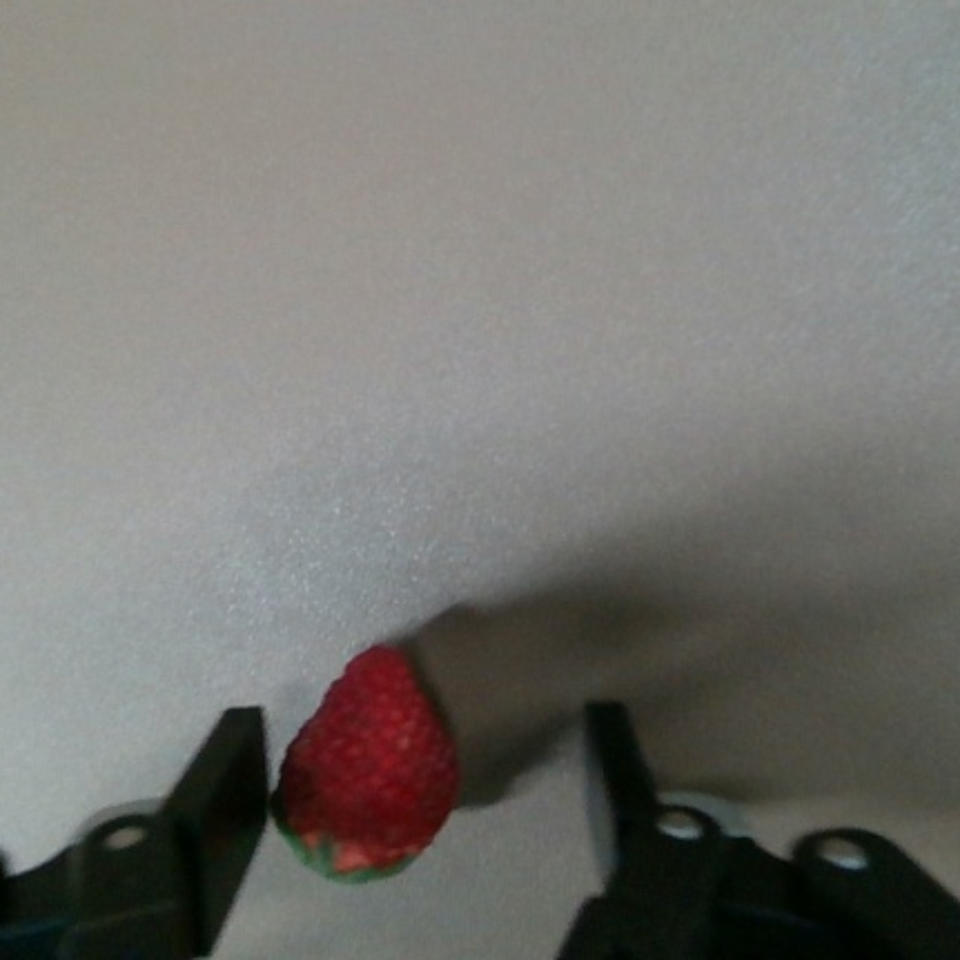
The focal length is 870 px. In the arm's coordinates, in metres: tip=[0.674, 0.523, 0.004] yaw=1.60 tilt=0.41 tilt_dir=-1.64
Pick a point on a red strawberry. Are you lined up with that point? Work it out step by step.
Red strawberry: at (366, 798)
Going straight down, the gripper lands at: (425, 742)
Error right in the picture ≈ 0.005 m, ignoring height (the point only appears left of the landing spot because of the viewpoint)
Error up in the picture ≈ 0.004 m
Picture right, in the arm's axes = (cos(yaw), sin(yaw)) = (cos(1.60), sin(1.60)) = (-0.029, 1.000)
Picture up, in the arm's axes = (-sin(yaw), cos(yaw)) = (-1.000, -0.029)
Move = error right · picture right + error up · picture up = 0.005 · (-0.029, 1.000) + 0.004 · (-1.000, -0.029) = (-0.004, 0.005) m
New position = tip + move = (0.674, 0.523) + (-0.004, 0.005) = (0.670, 0.528) m
Length of the move = √((-0.004)² + 0.005²) = 0.006 m
Lined up (within 0.02 m)? 0.006 < 0.02, so yes
